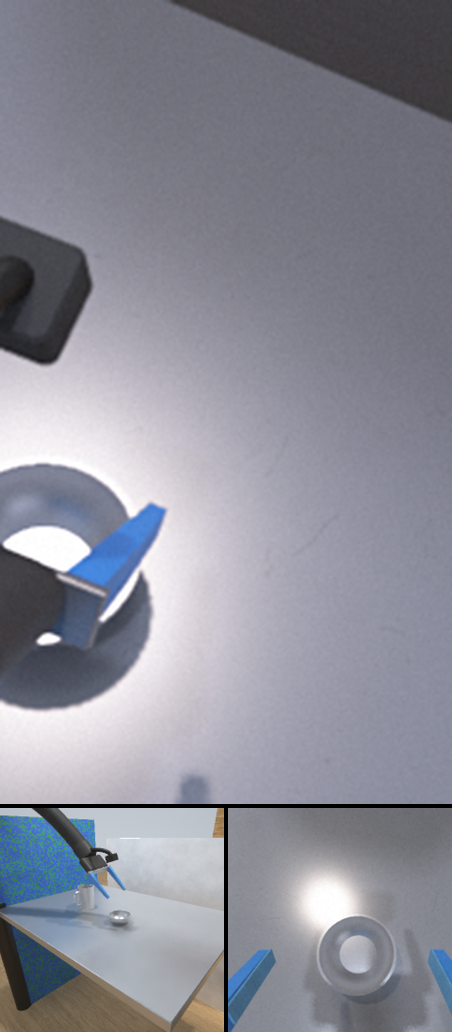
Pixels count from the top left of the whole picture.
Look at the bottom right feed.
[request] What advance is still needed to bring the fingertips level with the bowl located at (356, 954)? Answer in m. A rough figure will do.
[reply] 0.08
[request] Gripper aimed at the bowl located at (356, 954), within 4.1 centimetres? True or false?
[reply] false
